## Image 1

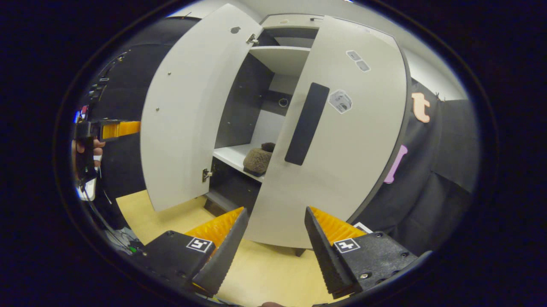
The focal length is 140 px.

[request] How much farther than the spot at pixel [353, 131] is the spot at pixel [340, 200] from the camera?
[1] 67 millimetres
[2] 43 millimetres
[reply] 2
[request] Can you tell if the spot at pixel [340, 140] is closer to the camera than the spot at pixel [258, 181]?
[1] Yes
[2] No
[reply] 1
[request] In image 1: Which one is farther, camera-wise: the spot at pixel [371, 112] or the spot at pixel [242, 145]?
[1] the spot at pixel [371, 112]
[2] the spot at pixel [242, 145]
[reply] 2
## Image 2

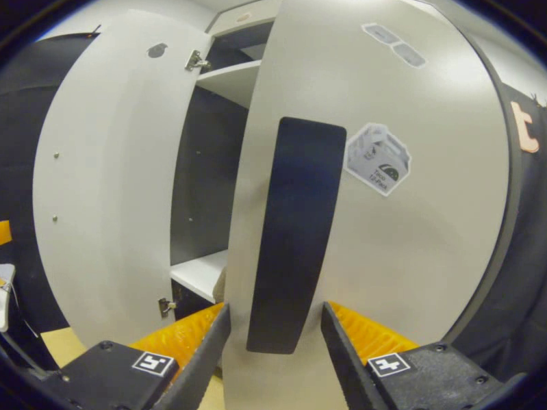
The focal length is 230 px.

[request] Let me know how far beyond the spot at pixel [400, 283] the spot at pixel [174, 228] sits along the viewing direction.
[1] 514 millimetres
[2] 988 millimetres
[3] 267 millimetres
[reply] 3
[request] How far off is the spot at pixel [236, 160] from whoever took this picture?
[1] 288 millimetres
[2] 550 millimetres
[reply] 2
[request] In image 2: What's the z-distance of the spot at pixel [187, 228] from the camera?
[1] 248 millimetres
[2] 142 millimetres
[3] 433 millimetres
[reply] 3
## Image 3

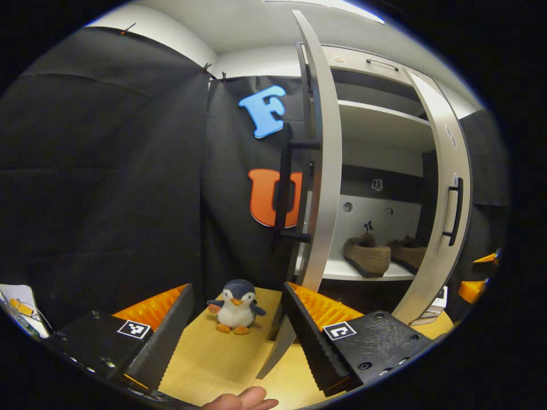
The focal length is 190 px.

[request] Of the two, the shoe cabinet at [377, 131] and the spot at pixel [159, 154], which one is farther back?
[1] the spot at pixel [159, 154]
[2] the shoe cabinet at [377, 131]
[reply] 1
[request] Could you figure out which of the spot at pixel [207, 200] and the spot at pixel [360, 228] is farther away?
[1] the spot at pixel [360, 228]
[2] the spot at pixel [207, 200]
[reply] 2
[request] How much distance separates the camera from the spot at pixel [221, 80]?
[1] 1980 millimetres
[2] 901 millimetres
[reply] 2
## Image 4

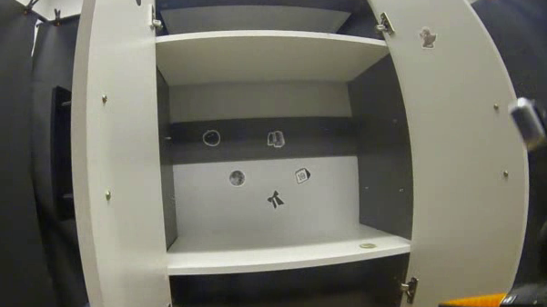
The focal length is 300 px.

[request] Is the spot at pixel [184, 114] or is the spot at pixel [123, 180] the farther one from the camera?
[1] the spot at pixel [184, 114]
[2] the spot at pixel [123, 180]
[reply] 1
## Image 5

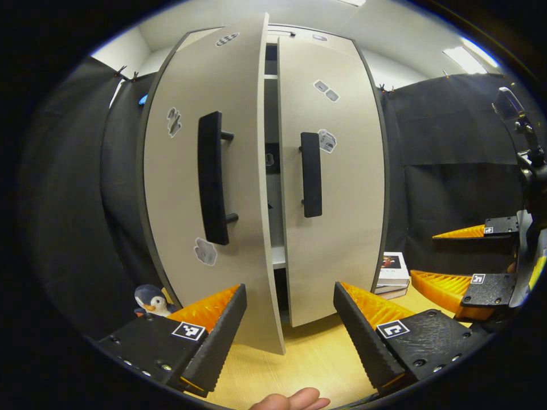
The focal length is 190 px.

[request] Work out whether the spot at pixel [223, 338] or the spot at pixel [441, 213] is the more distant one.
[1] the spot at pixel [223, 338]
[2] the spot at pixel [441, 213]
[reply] 2
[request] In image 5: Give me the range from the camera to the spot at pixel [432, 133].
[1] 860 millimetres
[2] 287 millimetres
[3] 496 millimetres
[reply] 3
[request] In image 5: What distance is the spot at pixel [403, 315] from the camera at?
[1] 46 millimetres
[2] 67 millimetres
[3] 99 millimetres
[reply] 2
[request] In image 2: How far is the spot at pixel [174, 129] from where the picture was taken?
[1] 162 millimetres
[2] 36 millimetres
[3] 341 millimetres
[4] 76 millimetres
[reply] 3
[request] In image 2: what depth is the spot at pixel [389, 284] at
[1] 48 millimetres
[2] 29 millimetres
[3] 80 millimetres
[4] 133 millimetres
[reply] 4
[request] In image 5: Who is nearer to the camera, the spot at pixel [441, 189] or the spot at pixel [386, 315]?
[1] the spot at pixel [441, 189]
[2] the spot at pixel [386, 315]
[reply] 2
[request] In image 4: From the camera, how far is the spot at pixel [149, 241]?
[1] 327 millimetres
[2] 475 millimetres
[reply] 1
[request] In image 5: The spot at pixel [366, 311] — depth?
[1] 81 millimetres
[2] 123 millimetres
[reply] 1
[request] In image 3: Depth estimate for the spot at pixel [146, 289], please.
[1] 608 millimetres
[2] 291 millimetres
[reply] 1
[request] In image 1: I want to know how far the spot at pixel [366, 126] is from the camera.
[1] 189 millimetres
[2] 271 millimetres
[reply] 1
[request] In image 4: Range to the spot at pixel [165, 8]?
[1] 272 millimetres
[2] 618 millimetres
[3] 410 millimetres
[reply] 2
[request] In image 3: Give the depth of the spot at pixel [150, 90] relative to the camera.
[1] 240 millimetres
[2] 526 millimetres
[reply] 2
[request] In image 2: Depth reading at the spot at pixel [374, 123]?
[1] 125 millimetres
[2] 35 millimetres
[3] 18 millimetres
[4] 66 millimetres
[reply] 1
